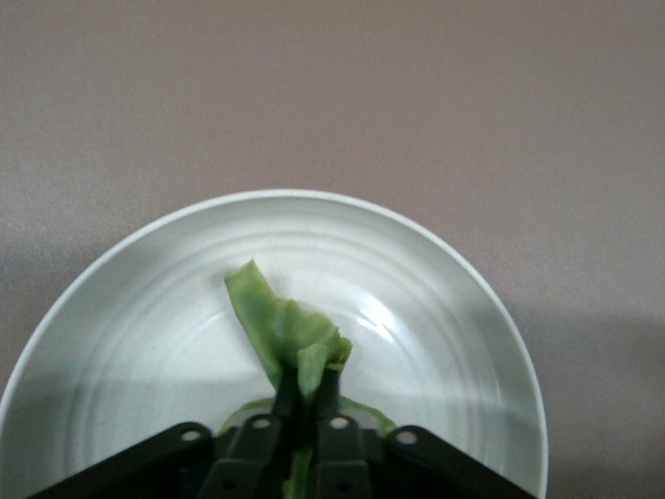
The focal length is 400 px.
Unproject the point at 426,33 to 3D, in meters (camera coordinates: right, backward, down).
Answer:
(0.042, -0.187, -0.103)

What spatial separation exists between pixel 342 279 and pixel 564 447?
0.129m

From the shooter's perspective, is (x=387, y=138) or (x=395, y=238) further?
(x=387, y=138)

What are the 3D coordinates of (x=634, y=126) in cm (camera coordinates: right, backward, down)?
(14.7, -19.7, -6.3)

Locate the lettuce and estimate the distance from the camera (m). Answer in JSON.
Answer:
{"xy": [286, 333], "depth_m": 0.155}

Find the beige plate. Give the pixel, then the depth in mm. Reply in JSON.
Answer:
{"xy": [136, 312], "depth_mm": 152}

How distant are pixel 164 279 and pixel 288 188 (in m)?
0.062

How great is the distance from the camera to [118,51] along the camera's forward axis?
0.555 feet

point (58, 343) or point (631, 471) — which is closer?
point (58, 343)

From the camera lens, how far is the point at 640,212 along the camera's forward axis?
0.638 feet

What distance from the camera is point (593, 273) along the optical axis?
189mm

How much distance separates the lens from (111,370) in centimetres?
15.1

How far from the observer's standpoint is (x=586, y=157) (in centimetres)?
19.3

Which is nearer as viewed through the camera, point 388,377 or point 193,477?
point 193,477

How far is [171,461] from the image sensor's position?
104mm

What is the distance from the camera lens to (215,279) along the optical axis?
0.159 metres

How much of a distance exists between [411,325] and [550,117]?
0.122m

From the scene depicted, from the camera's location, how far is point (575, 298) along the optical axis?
0.613ft
